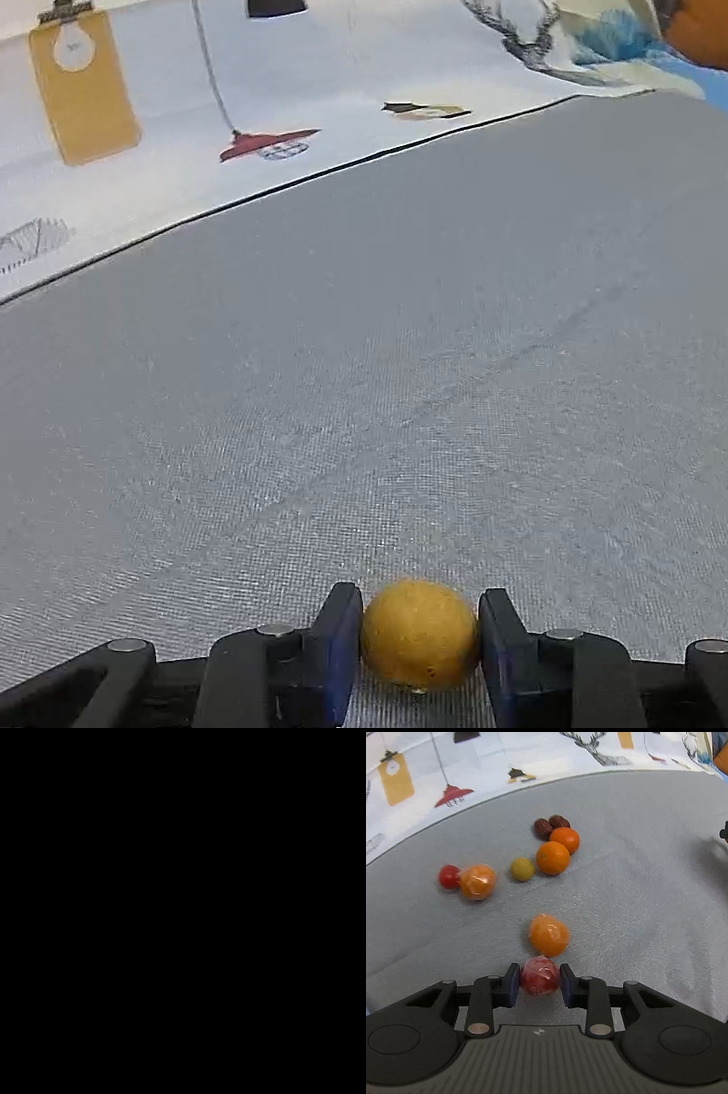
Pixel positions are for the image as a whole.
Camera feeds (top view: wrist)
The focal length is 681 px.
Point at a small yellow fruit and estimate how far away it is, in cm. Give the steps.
Location: (419, 628)
Edge pixels: (419, 579), (419, 691)
Span in pixels = 691 − 579 = 112 px
Real span ≈ 2.3 cm
Distance = focal length × real span / span in pixels = 681 × 2.3 / 112 = 14.0 cm
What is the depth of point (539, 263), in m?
0.311
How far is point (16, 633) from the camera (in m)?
0.162
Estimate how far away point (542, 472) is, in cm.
21.0
